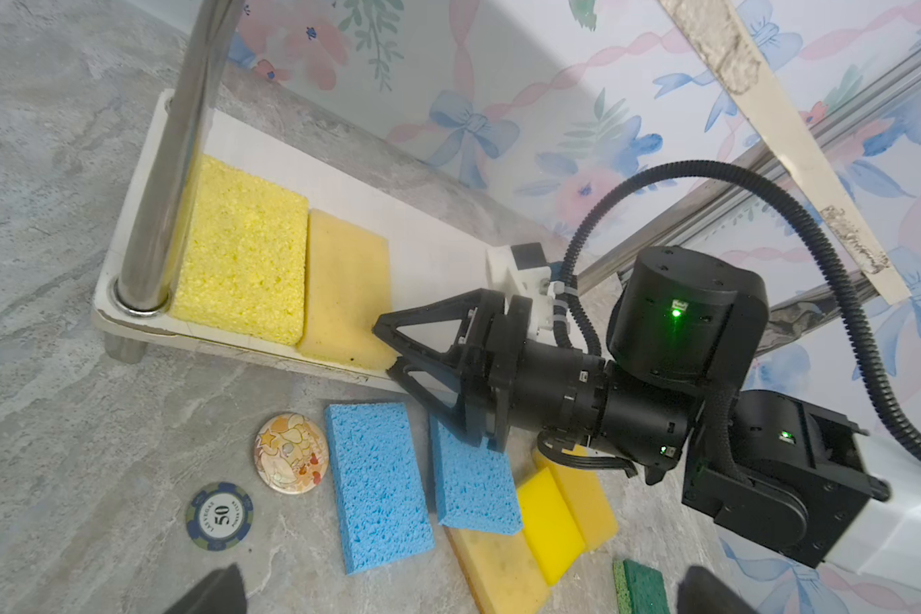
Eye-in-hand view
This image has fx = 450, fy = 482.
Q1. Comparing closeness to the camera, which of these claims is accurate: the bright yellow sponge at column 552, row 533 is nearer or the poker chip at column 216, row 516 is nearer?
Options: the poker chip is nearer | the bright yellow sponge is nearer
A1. the poker chip is nearer

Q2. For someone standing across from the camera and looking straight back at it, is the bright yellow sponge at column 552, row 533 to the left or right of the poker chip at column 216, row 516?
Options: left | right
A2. left

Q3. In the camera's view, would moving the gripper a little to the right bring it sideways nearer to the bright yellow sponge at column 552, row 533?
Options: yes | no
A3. yes

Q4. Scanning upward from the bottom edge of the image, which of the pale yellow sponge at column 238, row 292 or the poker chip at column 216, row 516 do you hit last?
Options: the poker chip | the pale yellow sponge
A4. the pale yellow sponge

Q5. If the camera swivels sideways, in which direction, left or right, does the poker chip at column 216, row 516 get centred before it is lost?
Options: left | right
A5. left

